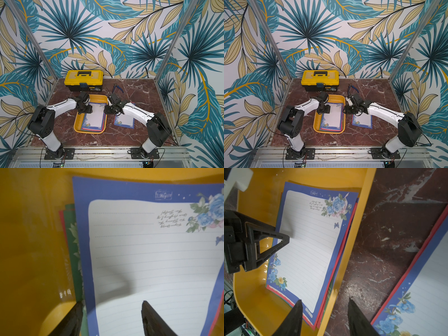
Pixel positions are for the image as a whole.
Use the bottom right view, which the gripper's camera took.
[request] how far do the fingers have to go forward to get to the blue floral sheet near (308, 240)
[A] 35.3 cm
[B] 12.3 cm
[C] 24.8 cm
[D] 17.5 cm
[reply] B
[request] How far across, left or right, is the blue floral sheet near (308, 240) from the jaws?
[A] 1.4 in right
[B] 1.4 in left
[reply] B
